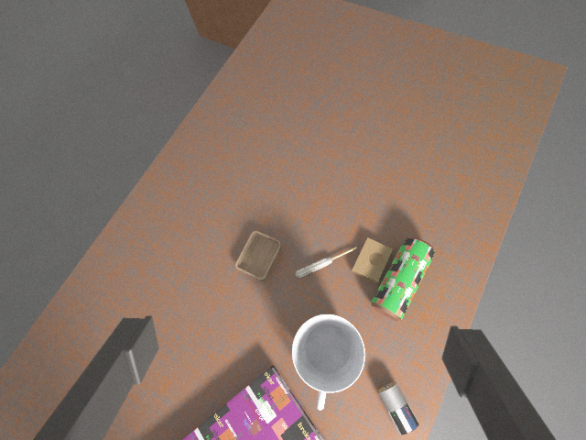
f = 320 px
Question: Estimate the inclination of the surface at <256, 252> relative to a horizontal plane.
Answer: 0°

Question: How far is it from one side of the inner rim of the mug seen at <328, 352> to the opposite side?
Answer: 9.3cm

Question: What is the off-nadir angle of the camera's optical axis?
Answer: 20°

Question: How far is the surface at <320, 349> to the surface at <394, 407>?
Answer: 13.4cm

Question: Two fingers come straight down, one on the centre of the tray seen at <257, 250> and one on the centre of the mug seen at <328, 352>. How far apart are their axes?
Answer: 19.7cm

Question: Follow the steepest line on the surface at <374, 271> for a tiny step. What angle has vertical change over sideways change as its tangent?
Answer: 0°

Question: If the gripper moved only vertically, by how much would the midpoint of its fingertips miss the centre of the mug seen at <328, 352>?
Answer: 2.7cm

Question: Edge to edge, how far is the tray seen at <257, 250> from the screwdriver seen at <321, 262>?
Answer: 4.3cm

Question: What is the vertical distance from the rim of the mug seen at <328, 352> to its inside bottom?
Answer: 11.9cm

